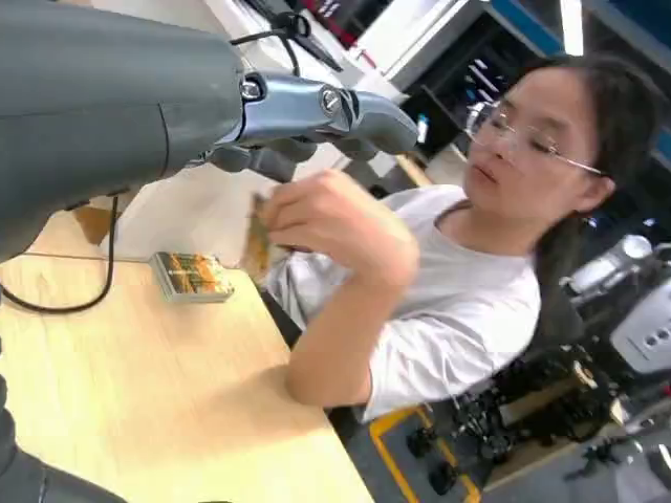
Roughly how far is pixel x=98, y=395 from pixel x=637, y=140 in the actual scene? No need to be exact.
Around 0.54 metres, point to point.
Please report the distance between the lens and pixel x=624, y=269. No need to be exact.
Roughly 1.50 metres from the viewpoint.
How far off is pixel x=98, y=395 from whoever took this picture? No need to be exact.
Roughly 0.30 metres.
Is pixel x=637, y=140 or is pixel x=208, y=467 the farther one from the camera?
Pixel x=637, y=140 sits farther back.
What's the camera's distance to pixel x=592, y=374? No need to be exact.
Its depth is about 1.56 metres.
